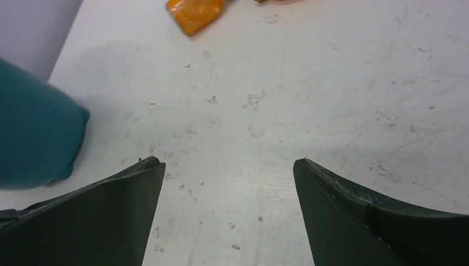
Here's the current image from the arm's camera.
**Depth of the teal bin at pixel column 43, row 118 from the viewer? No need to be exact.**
39 centimeters

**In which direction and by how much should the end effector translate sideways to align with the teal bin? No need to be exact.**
31 centimeters left

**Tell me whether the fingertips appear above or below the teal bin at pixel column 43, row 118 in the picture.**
below

